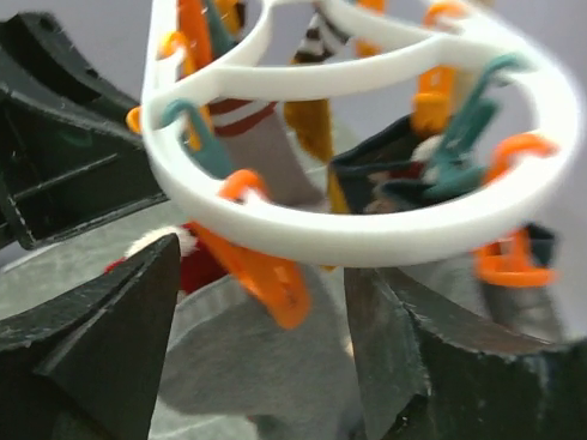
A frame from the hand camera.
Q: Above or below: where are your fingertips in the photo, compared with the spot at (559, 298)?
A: above
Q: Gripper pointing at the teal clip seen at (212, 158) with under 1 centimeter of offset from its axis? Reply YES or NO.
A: NO
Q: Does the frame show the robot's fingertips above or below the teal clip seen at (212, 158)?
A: below
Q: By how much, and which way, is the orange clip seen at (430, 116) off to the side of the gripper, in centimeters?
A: right: 6.6
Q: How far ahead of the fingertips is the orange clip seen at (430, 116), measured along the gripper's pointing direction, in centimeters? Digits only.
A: 5.9
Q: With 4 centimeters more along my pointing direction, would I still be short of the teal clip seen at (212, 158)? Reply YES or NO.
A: NO
